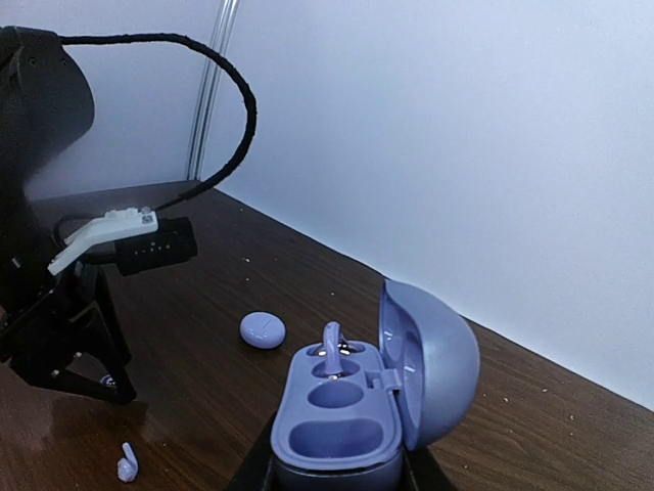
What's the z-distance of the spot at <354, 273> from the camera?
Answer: 57.8 centimeters
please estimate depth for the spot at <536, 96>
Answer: 44.0 centimeters
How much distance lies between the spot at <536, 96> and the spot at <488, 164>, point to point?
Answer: 13.8 centimeters
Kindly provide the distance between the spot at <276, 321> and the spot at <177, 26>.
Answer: 67.5 centimeters
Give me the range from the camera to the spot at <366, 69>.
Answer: 56.8 centimeters
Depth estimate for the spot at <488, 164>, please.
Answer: 50.0 centimeters
